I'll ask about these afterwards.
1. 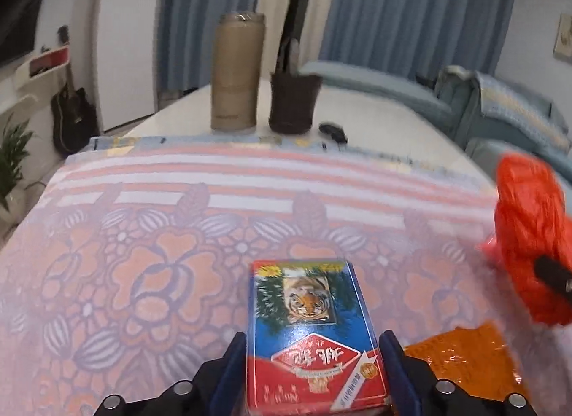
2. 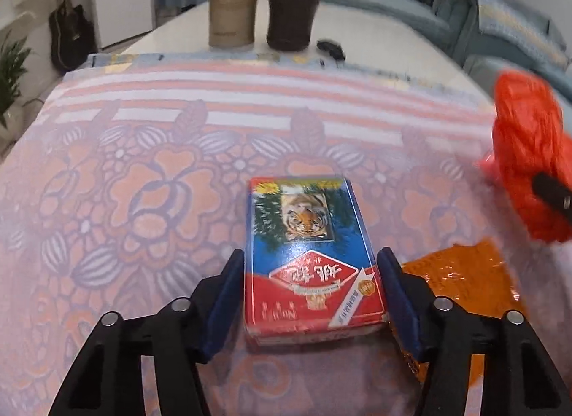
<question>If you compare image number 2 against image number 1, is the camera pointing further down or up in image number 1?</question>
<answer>up</answer>
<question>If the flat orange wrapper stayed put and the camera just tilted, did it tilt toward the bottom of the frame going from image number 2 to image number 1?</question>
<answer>no</answer>
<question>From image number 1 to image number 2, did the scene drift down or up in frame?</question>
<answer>up</answer>
